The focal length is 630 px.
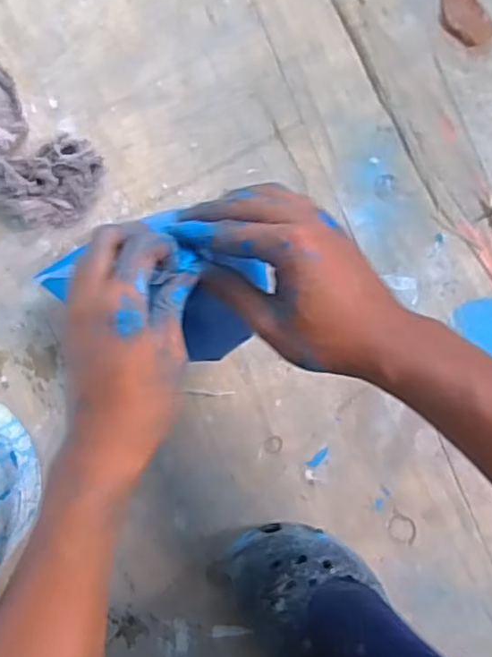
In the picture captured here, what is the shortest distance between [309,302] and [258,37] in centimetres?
29.8

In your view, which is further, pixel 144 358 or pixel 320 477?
pixel 320 477

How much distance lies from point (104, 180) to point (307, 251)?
0.817 feet

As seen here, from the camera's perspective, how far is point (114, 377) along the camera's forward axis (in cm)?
34.5

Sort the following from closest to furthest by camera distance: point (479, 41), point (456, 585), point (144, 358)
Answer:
point (144, 358) → point (456, 585) → point (479, 41)

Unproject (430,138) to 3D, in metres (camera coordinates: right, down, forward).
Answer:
(0.144, -0.151, 0.589)

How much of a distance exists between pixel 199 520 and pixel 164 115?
0.350 m

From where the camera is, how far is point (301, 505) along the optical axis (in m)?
0.563

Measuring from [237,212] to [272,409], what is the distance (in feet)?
0.695

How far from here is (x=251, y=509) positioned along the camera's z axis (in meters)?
0.556

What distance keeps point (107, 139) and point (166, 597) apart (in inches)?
15.94

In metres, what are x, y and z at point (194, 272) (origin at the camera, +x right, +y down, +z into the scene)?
(-0.035, -0.032, 0.400)

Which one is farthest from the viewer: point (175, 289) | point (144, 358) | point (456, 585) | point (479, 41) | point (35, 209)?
point (479, 41)

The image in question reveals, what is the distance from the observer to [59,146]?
526mm

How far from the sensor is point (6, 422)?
49.3 cm

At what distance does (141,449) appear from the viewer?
13.81 inches

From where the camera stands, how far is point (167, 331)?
0.380m

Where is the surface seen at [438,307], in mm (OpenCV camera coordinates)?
(155, -12, 584)

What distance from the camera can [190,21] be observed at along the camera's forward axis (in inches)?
22.26

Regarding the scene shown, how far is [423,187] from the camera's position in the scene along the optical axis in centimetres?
58.7

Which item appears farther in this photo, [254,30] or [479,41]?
[479,41]

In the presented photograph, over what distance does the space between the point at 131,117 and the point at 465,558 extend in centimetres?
48.3

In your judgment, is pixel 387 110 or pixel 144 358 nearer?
pixel 144 358
